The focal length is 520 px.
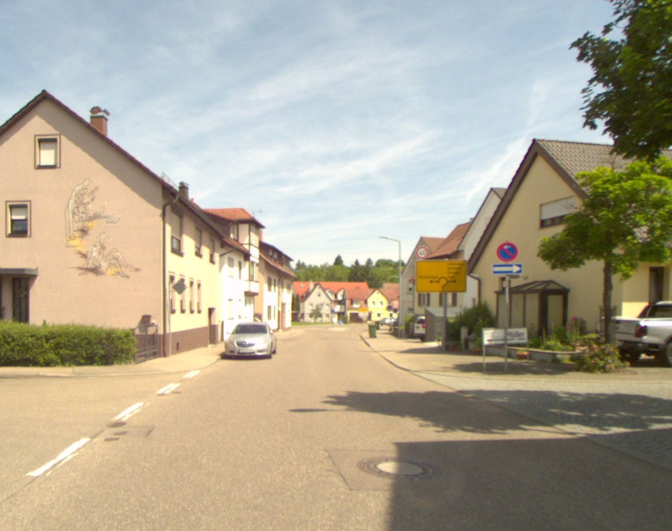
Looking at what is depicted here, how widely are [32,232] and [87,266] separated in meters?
2.44

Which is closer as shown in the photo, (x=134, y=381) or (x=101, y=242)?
(x=134, y=381)

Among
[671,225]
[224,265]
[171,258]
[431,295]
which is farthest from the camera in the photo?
[431,295]

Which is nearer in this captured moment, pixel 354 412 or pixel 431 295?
pixel 354 412

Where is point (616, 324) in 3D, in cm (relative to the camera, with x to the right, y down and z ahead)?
(733, 170, 1552)

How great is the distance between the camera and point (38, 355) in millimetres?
13323

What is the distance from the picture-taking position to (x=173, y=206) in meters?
18.4

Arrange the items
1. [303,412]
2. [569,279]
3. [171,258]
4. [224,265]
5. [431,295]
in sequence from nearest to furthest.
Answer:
[303,412]
[171,258]
[569,279]
[224,265]
[431,295]

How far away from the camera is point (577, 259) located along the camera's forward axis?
1728cm

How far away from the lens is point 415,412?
8.62 metres

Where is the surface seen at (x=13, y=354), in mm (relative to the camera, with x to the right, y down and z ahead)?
(-9032, 2435, 13117)

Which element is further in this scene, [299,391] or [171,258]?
[171,258]

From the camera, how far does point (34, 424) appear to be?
7.39m

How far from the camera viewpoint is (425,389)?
38.7ft

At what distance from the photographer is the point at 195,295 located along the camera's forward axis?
23.6 metres

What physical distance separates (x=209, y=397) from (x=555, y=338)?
12.4 meters

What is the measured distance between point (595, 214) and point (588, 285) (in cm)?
413

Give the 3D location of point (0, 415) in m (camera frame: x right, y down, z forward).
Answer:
(-5.80, 2.55, 7.95)

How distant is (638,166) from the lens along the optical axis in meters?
15.1

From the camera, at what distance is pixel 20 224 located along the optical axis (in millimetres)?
18088

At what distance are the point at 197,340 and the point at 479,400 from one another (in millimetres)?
16126

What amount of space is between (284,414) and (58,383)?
7587 mm

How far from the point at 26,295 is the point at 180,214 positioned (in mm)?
6719
